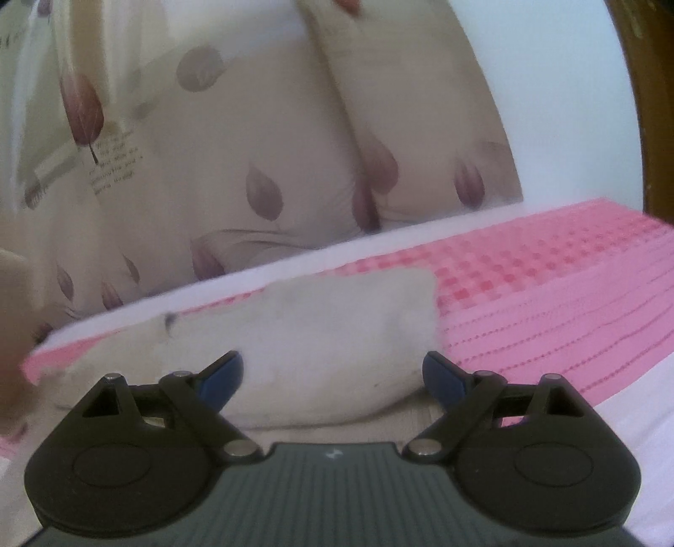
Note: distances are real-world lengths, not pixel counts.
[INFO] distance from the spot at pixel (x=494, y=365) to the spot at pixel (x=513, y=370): 1.4 cm.
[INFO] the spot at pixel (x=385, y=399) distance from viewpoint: 17.6 cm.
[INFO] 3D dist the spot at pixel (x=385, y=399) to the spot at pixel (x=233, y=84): 43.1 cm.
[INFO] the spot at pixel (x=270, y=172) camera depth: 42.6 cm.
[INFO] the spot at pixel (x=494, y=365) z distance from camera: 18.8 cm.
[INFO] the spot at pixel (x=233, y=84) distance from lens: 36.0 cm.
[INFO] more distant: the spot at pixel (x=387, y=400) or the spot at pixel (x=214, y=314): The spot at pixel (x=214, y=314).
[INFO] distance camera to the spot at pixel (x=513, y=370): 18.0 cm.
